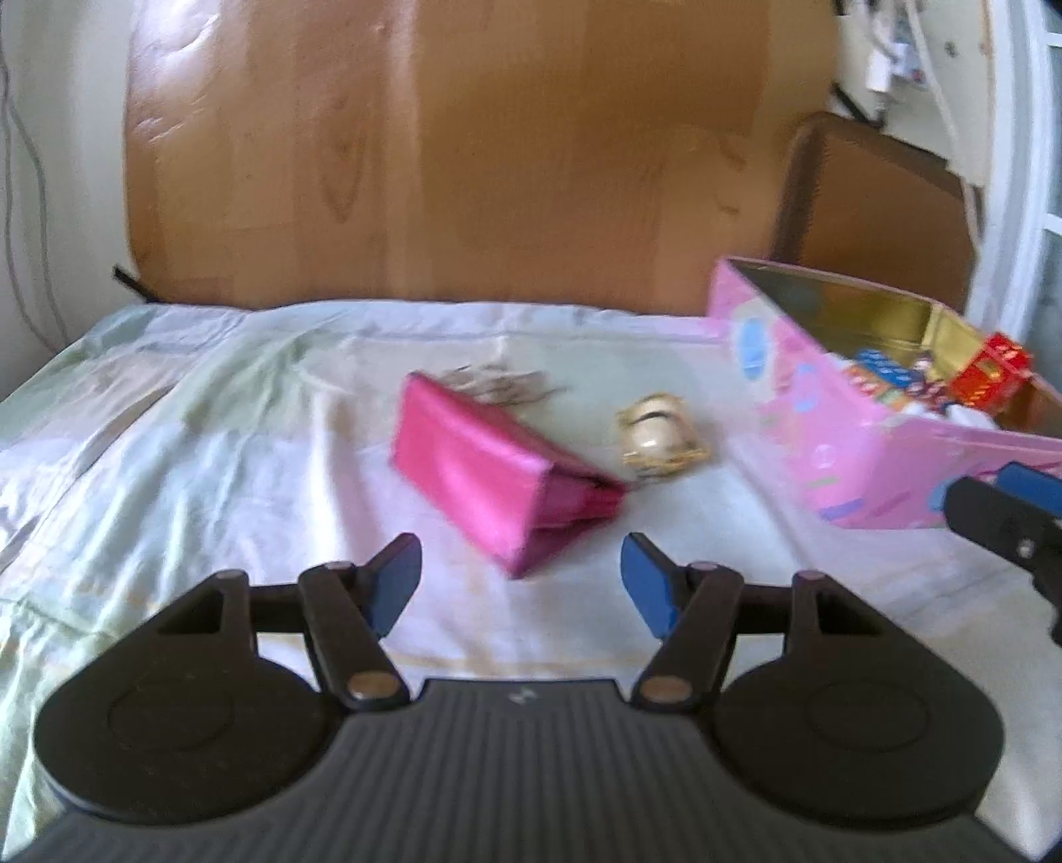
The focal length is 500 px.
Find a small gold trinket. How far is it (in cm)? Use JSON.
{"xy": [660, 437], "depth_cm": 24.7}
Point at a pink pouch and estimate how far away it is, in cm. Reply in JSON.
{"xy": [491, 478], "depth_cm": 19.2}
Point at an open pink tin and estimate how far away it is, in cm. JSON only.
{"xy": [816, 457], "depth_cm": 23.2}
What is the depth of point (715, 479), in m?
0.248
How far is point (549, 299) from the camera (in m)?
0.488
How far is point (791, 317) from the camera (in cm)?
45.8
